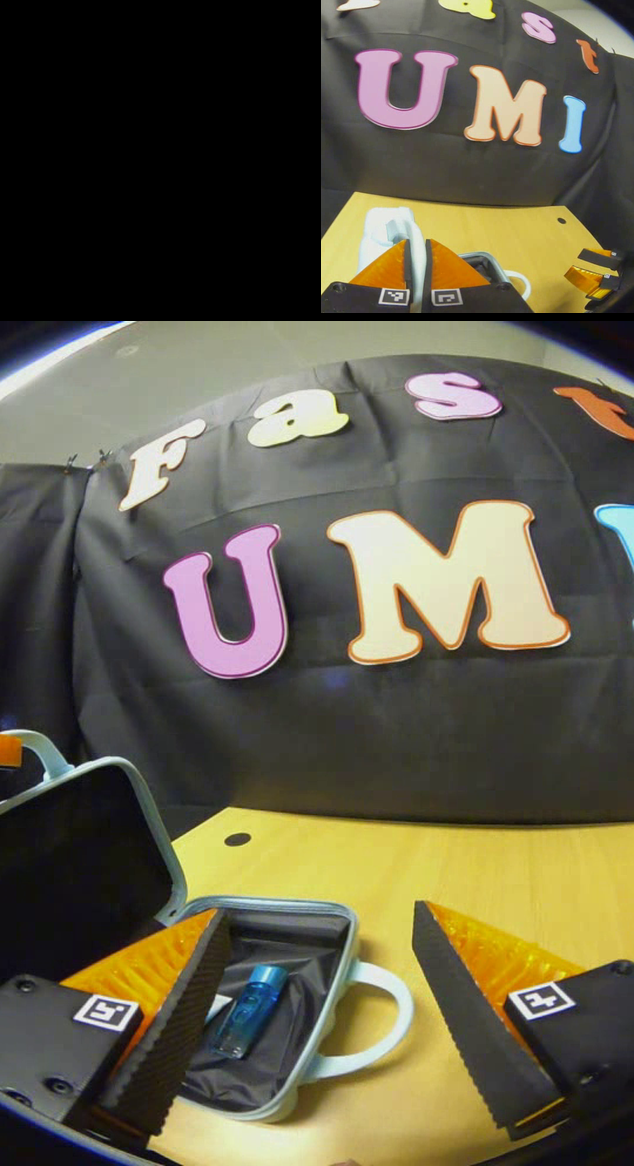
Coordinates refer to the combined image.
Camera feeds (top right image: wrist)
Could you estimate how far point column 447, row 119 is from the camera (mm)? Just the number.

551

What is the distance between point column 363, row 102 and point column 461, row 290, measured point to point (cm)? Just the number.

58.3

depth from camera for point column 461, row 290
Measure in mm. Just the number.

60

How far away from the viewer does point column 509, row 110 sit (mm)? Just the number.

601

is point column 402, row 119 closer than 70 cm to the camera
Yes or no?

yes

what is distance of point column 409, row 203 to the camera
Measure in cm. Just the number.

63.4

